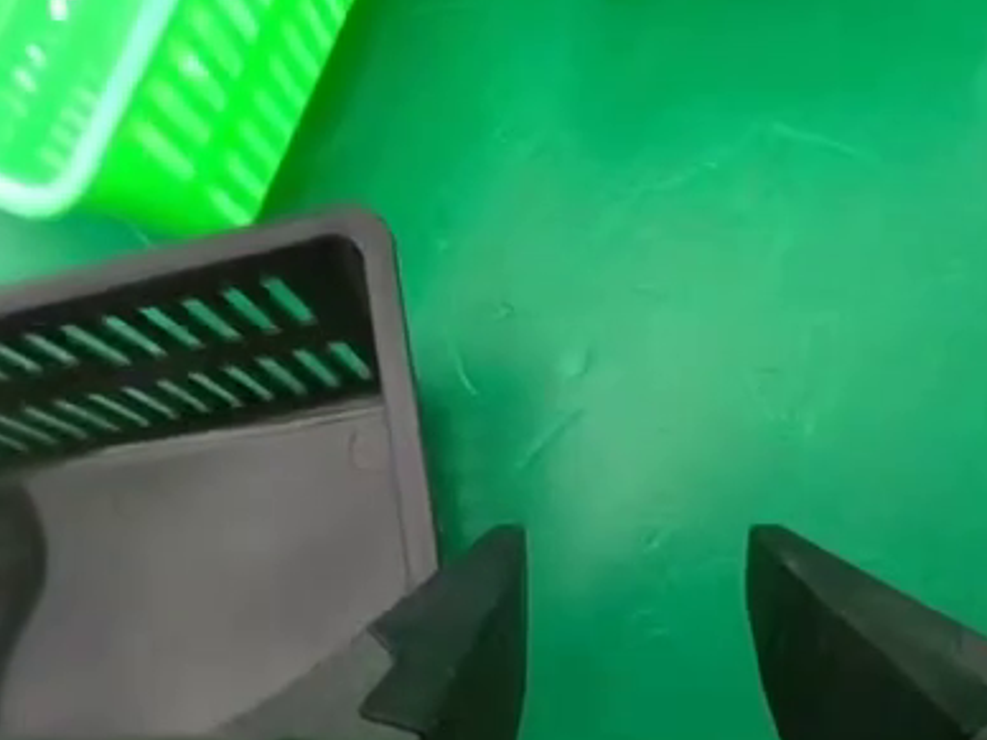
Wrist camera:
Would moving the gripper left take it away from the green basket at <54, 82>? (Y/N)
N.
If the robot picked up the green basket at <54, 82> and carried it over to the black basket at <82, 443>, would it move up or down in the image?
Down.
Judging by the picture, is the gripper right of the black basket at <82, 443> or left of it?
Right.
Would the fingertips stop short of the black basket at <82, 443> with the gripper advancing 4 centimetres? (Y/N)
Y.
